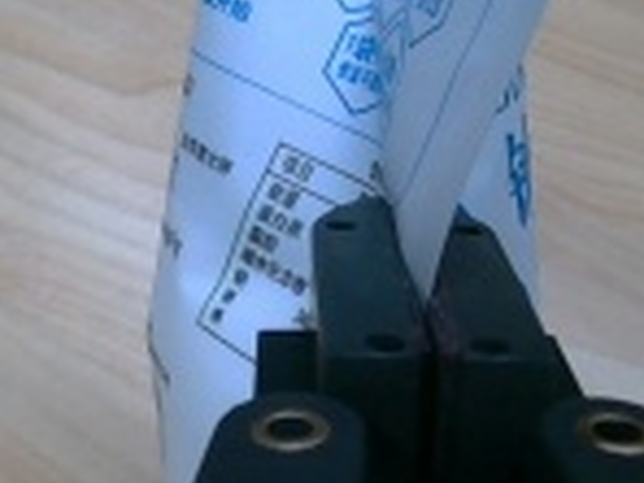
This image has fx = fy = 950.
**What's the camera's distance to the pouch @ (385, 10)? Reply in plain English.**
Close to 11.5cm.

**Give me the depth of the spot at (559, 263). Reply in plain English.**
Approximately 24.6cm.

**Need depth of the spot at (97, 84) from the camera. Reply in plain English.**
About 27.3cm.

